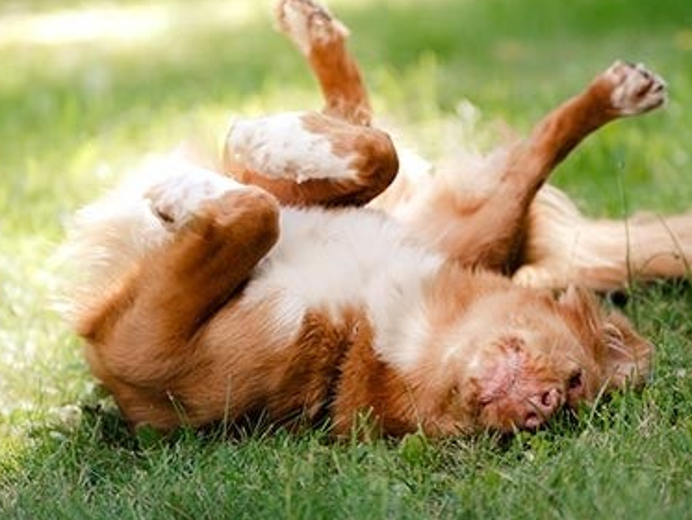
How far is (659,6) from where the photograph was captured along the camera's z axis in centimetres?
710

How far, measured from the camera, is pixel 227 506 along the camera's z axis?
264 centimetres

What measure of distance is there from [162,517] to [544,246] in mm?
1353

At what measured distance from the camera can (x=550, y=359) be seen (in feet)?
9.69

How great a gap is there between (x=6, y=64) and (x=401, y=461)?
514cm

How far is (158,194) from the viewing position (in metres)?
3.03

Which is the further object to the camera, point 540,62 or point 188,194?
point 540,62

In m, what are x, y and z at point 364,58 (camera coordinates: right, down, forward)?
(0.08, -0.85, 6.59)

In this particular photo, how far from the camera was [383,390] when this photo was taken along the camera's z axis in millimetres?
3016

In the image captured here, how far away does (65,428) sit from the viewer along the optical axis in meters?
3.18

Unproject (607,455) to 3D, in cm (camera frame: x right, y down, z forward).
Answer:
(45, 34, 272)

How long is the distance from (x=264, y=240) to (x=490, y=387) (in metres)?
0.51

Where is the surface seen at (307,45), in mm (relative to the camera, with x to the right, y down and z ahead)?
(-97, -534, 3903)

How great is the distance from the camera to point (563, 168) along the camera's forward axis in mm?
4656

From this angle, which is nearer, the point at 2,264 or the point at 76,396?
the point at 76,396

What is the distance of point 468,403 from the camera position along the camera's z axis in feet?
9.56

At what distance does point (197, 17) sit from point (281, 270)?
5.74 meters

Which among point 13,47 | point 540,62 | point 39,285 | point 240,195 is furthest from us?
point 13,47

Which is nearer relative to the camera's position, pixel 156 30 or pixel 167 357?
pixel 167 357

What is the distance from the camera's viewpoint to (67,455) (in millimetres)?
3002

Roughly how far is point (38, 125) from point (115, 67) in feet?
4.47

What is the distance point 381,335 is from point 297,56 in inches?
154

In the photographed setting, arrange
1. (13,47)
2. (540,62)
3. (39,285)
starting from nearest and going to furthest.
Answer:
(39,285) → (540,62) → (13,47)
